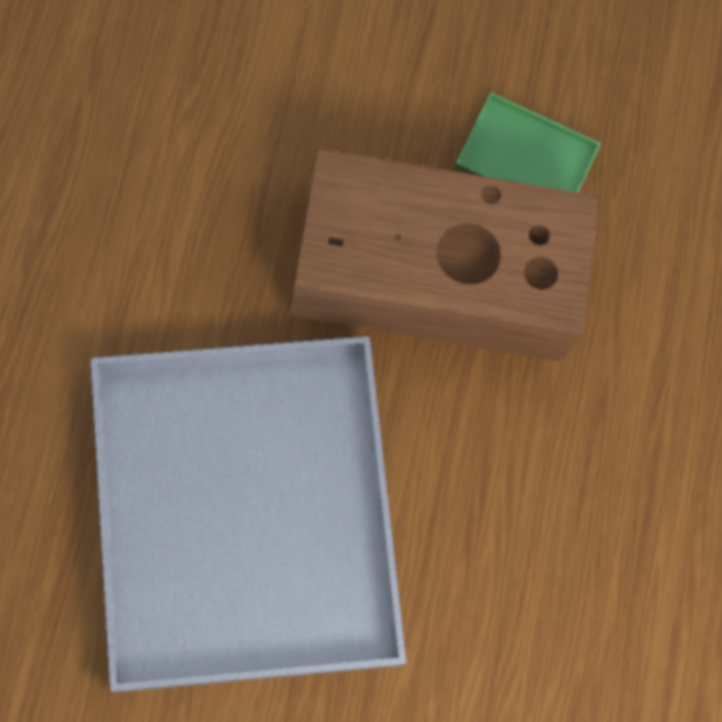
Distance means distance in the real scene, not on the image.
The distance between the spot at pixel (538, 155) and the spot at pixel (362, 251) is 19.9 cm.
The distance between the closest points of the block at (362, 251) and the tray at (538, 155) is 0.9 cm.
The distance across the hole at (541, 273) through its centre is 2.5 cm.
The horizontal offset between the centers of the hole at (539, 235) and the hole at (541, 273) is 2.9 cm.
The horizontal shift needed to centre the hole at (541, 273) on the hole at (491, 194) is 6.8 cm.
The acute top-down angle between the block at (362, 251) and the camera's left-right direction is 9 degrees.
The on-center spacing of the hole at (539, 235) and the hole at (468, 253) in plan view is 5.4 cm.
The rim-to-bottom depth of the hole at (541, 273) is 1.8 cm.
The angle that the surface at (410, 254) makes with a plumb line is 90 degrees.
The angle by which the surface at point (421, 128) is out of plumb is 90 degrees.
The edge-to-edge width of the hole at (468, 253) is 4.6 cm.
